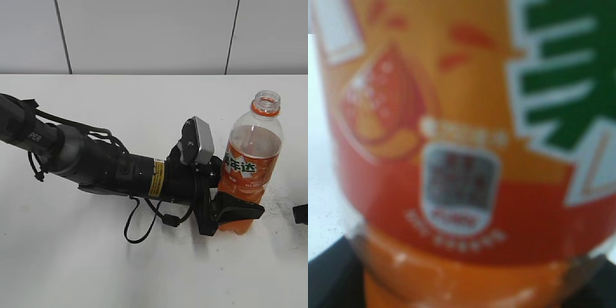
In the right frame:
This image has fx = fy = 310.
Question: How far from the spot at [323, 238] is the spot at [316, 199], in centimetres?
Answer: Approximately 2.8 cm.

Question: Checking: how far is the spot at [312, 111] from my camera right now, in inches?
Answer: Approximately 9.7 in.

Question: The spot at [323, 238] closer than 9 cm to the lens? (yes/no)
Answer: No.

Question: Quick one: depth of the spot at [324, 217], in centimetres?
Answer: Approximately 17.2 cm.

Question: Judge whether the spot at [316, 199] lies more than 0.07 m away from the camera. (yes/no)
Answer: Yes.

